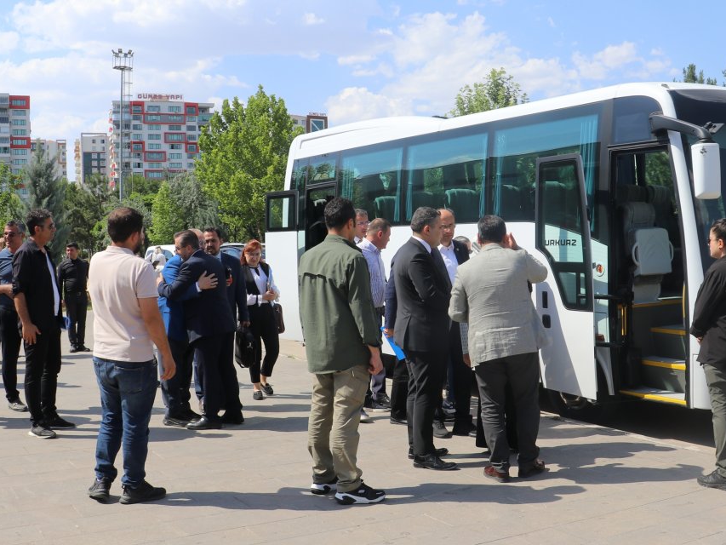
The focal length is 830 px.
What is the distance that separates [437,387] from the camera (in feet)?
20.7

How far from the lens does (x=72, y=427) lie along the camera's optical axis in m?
8.06

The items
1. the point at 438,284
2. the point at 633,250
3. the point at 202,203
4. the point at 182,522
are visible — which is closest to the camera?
the point at 182,522

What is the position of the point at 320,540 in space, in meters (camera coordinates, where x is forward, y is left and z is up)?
(4.69, 0.24, -1.52)

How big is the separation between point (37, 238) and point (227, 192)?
40.8 metres

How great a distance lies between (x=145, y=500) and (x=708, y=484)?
382 cm

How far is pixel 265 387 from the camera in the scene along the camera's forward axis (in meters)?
9.91

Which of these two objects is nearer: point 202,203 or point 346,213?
point 346,213

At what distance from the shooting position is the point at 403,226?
1074 centimetres

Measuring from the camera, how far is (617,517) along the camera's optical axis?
16.4 feet

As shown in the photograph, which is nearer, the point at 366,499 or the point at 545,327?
the point at 366,499

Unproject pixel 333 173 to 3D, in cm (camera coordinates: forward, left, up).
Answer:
(1266, 45, 152)

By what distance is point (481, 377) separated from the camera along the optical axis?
233 inches

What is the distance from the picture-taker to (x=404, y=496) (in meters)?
5.56

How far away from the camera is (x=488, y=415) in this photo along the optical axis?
233 inches

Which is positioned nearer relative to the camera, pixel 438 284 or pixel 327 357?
pixel 327 357

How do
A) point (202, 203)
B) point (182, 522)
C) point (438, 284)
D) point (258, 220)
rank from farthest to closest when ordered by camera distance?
1. point (202, 203)
2. point (258, 220)
3. point (438, 284)
4. point (182, 522)

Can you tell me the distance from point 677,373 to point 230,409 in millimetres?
4225

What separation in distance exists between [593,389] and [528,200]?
215 cm

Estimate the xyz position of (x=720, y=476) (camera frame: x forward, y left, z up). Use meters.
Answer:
(5.59, -2.47, -1.41)

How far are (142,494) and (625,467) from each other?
3499 millimetres

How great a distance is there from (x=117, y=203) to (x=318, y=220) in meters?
56.9

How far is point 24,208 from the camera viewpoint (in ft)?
145
